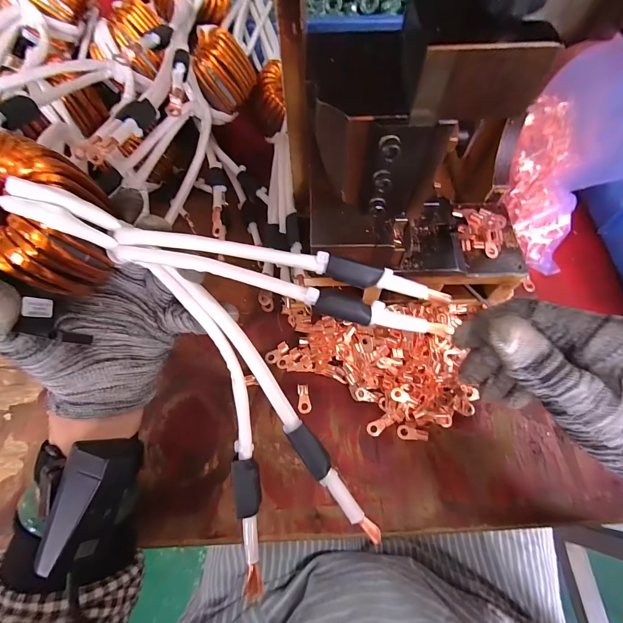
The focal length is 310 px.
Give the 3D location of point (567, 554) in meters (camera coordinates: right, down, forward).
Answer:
(0.503, 0.477, 0.617)

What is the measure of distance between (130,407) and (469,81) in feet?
0.896

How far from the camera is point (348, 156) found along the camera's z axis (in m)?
0.164

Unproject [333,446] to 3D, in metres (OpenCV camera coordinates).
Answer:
(0.019, 0.117, 0.272)

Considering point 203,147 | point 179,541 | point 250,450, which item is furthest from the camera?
point 203,147

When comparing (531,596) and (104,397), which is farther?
(531,596)

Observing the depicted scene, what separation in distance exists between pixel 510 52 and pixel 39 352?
10.45 inches

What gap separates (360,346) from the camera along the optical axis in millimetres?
297

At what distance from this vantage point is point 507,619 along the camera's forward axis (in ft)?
1.063

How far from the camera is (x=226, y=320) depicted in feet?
0.627

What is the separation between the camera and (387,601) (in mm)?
281

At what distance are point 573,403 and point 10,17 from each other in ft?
1.740

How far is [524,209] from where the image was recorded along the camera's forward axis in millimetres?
319

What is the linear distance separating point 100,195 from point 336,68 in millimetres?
148

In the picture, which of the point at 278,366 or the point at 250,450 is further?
the point at 278,366

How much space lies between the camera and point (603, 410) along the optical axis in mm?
140

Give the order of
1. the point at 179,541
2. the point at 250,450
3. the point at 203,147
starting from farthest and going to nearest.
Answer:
the point at 203,147, the point at 179,541, the point at 250,450

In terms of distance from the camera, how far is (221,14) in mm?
361

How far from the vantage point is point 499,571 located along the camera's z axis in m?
0.362

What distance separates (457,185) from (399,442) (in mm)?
297

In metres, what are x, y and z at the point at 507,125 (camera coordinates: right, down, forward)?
(0.171, -0.163, 0.275)

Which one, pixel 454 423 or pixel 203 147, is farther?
pixel 203 147

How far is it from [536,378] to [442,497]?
16.0 centimetres
